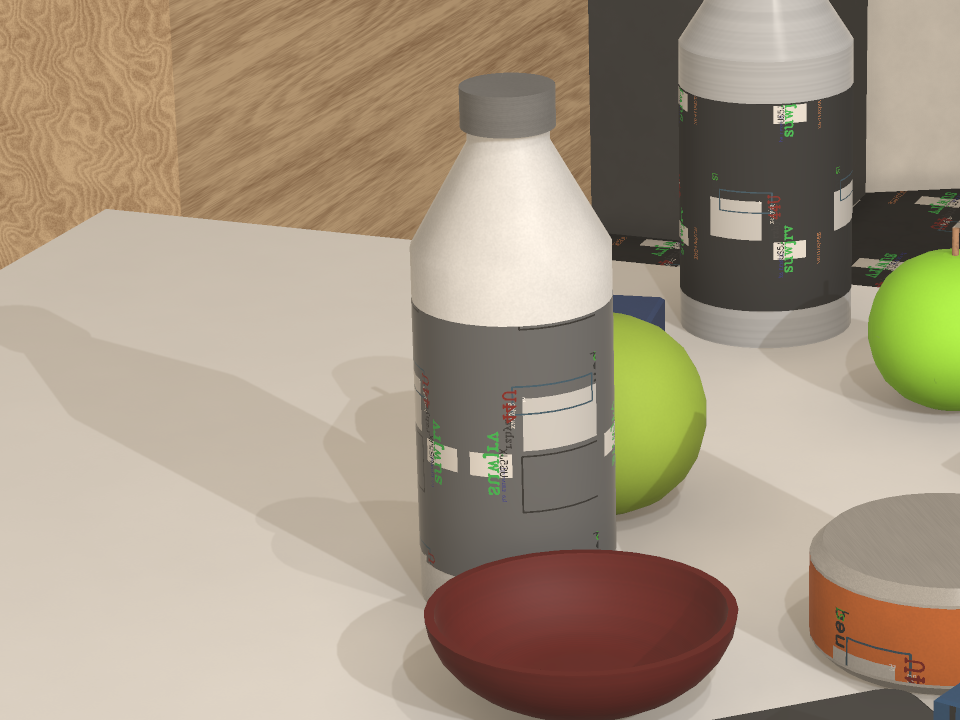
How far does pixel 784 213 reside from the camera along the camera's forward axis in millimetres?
1312

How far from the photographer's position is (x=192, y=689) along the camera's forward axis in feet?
3.434

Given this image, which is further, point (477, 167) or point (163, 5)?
point (163, 5)

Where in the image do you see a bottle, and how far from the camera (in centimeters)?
(511, 344), 105.2 centimeters

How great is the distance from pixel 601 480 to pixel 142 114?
1.210 meters

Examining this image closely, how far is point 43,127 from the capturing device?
228.1cm

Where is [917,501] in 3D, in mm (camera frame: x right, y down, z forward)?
(139, 45, 1082)

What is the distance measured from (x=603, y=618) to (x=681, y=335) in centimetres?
29.7

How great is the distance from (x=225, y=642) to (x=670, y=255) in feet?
10.834

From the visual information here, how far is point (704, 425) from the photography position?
1162 mm

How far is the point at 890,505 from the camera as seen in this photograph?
1080 mm

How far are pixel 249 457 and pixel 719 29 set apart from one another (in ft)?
0.811

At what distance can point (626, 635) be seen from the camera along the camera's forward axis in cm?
106.1

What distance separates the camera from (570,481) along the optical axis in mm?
1073

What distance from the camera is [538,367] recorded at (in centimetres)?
105.6

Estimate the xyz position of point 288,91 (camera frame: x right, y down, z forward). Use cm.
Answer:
(-13.4, -18.8, 239.1)

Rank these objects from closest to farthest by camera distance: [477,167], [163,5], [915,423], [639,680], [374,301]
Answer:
[639,680] < [477,167] < [915,423] < [374,301] < [163,5]

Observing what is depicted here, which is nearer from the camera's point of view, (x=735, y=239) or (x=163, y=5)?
(x=735, y=239)
